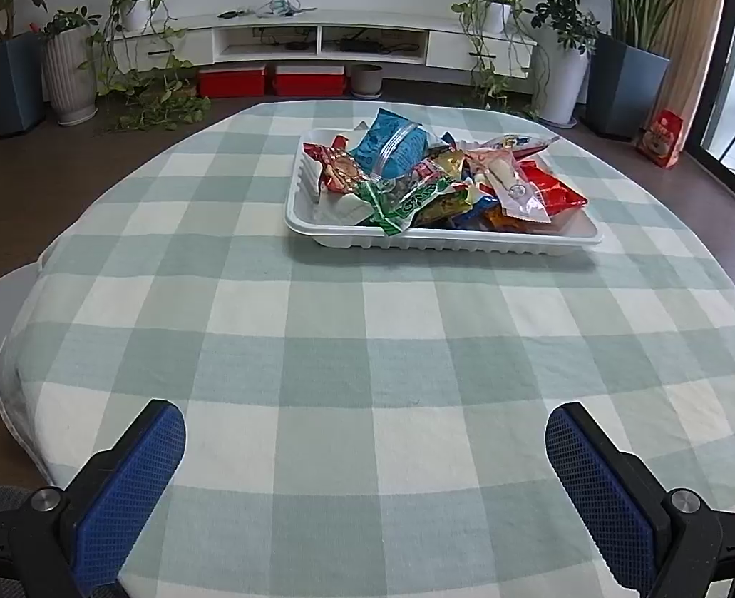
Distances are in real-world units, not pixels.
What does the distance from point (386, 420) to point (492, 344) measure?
109 mm

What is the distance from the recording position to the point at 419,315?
34.9 cm

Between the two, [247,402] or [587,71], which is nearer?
[247,402]

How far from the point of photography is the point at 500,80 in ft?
7.338

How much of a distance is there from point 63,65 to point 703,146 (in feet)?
14.085

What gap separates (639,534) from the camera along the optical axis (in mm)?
65

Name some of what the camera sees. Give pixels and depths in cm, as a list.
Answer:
- green-and-white checked cloth (378, 379): 30.3 cm

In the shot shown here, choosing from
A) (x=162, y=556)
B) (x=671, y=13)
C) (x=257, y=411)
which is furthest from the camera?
(x=671, y=13)

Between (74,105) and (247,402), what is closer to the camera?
(247,402)

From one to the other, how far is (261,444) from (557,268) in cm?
31.8

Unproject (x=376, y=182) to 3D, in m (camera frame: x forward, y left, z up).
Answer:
(0.401, -0.008, 0.109)

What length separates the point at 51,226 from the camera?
137.1 cm

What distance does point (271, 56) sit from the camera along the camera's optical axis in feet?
7.207

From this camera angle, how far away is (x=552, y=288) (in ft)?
1.264

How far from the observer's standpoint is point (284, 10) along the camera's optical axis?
2155 mm

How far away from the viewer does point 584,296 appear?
382mm

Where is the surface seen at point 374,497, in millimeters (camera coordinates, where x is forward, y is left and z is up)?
(240, -4, -117)

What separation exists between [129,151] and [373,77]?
1.426 meters
